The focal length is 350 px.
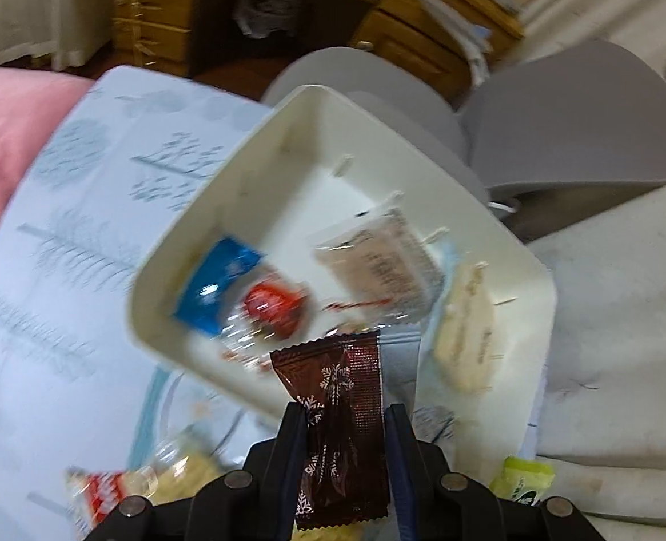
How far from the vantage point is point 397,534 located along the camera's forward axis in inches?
10.38

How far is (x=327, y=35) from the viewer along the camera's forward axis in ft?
3.95

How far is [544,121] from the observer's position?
502mm

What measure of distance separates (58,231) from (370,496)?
0.31m

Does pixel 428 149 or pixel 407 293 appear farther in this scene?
pixel 428 149

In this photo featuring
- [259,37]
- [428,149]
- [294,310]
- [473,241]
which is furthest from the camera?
[259,37]

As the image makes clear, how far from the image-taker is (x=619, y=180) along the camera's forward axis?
33.9 centimetres

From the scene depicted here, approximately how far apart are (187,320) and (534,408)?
1.356ft

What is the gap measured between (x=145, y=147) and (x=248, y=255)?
0.16 meters

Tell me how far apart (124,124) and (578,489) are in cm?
62.5

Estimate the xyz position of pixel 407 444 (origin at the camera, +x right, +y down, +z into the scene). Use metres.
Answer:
(0.020, 0.046, 0.085)

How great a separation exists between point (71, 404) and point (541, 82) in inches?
34.22

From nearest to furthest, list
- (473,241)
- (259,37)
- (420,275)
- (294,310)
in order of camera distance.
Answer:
1. (294,310)
2. (420,275)
3. (473,241)
4. (259,37)

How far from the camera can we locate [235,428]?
0.24m

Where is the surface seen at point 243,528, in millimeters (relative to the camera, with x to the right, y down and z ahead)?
(-20, 53, 58)

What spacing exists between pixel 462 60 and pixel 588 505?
1005 millimetres

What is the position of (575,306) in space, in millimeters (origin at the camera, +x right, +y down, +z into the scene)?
(349, 39, 420)

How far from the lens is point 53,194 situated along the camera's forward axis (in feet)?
0.80

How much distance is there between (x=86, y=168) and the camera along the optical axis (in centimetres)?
26.2

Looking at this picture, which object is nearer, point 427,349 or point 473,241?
point 427,349

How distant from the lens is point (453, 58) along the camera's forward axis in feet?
2.63

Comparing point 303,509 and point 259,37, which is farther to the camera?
point 259,37

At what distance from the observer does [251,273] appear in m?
0.27
